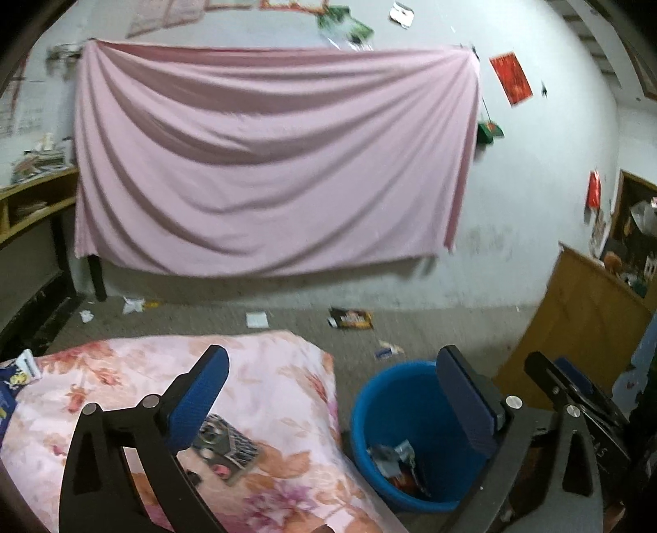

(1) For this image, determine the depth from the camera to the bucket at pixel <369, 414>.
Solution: 32.1 cm
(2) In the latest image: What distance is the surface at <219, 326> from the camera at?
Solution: 102.1 cm
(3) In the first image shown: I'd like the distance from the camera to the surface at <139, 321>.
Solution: 89.5 cm
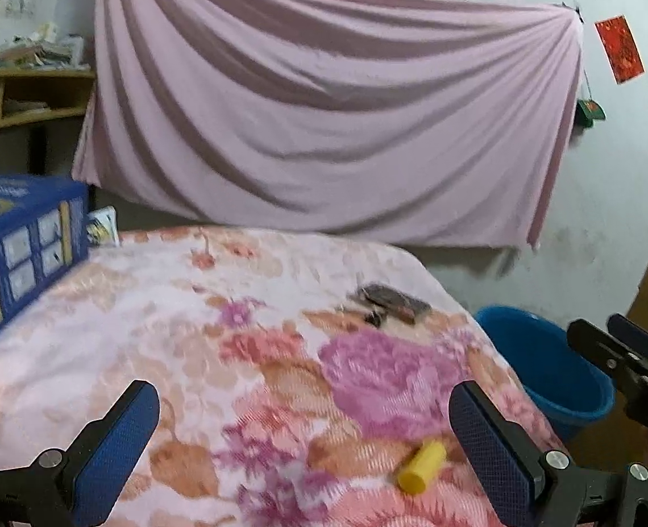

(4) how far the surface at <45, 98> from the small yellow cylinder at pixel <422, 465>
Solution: 130.1 cm
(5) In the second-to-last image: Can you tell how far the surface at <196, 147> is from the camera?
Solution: 75.1 cm
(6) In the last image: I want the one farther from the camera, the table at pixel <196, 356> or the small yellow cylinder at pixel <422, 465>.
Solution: the table
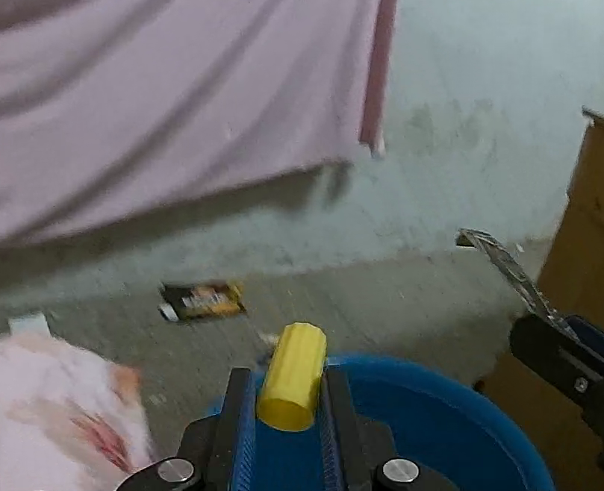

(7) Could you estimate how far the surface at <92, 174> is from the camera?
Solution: 86.5 cm
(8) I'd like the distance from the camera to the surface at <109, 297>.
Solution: 111.0 cm
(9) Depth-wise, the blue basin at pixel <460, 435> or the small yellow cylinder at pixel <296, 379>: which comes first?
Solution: the small yellow cylinder
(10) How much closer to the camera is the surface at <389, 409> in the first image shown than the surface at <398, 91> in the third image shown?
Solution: 88.0 cm
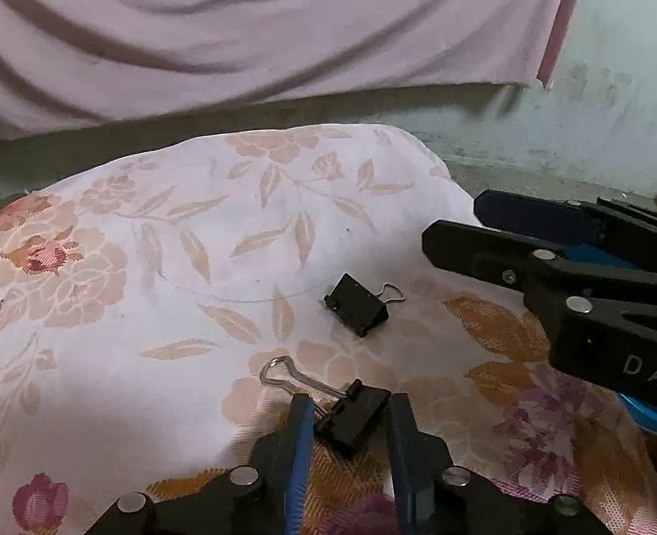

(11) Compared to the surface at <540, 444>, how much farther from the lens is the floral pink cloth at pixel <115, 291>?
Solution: 3.7 cm
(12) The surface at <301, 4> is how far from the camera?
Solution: 71.6 cm
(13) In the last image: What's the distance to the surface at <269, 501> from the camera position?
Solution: 6.8 cm
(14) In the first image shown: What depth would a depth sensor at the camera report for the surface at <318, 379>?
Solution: 33.7 cm
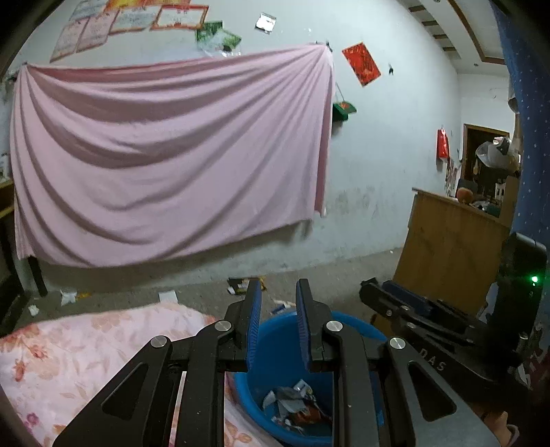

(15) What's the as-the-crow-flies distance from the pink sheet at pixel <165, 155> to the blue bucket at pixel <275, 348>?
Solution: 86.1 cm
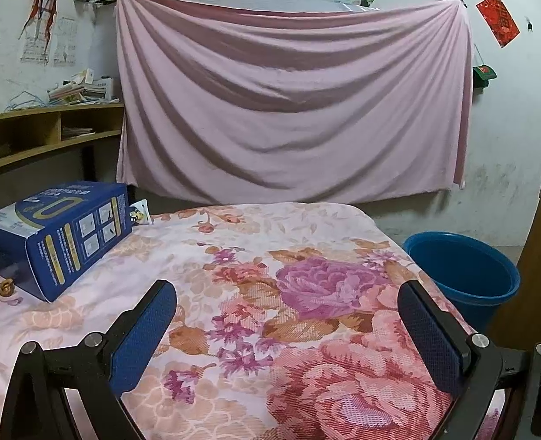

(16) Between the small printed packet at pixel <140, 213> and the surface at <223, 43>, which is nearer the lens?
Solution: the small printed packet at pixel <140, 213>
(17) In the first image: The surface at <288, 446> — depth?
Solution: 19.3 cm
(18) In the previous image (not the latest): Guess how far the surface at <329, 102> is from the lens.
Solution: 100.8 cm
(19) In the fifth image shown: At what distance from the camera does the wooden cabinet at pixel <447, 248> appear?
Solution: 51.7 cm
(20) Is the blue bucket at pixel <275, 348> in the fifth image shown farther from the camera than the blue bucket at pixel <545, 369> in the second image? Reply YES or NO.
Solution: NO
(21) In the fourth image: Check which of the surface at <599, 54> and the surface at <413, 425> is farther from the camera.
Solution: the surface at <599, 54>
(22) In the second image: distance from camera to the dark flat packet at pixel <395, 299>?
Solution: 34.4 cm
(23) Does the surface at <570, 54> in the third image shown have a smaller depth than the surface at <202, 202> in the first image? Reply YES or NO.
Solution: NO
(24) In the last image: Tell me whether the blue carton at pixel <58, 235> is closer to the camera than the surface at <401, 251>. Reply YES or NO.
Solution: YES
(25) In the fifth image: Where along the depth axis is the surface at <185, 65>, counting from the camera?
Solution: 66.5 cm
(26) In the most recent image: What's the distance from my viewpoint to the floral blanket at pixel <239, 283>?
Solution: 26.1 cm
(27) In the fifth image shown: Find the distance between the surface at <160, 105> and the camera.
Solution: 69.6 cm
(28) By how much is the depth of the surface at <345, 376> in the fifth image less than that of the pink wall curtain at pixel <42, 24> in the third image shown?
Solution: 66.5 cm
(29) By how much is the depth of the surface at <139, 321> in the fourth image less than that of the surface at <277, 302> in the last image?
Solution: 9.7 cm
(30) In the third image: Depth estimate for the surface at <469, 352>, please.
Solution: 119.8 cm
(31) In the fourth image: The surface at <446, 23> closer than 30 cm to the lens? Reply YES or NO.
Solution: NO
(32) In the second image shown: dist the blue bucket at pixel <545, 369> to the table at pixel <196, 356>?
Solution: 57.4 cm
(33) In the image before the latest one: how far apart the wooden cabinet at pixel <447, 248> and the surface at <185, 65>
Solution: 126.8 cm
